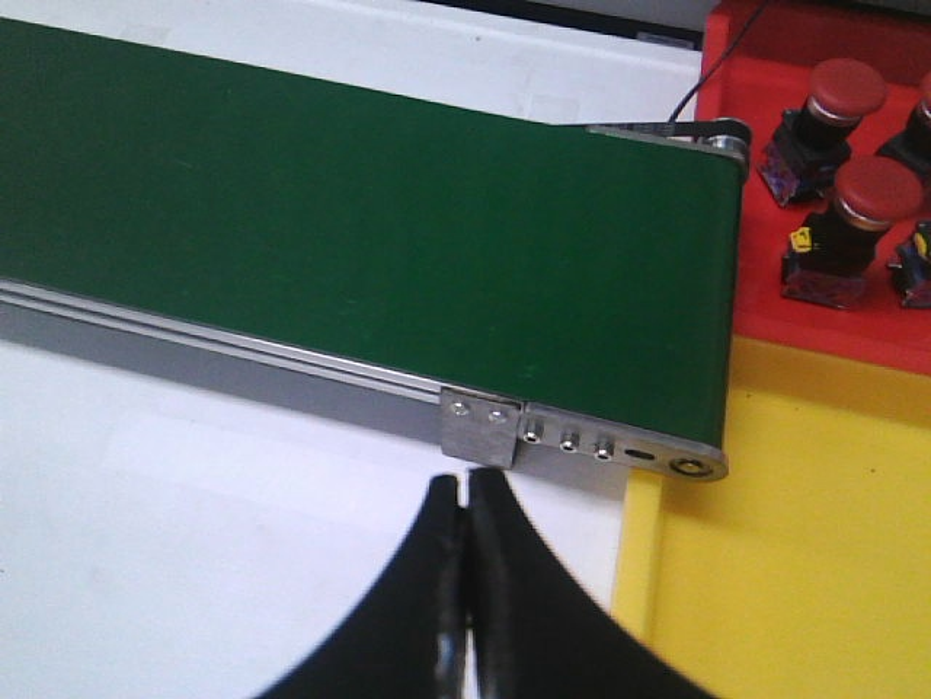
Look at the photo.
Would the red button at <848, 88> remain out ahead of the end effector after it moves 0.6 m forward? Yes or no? No.
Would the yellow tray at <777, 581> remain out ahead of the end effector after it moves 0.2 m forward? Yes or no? No.
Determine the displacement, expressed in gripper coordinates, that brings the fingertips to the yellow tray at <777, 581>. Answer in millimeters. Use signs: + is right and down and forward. [+133, +140, +158]
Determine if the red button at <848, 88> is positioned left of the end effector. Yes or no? No.
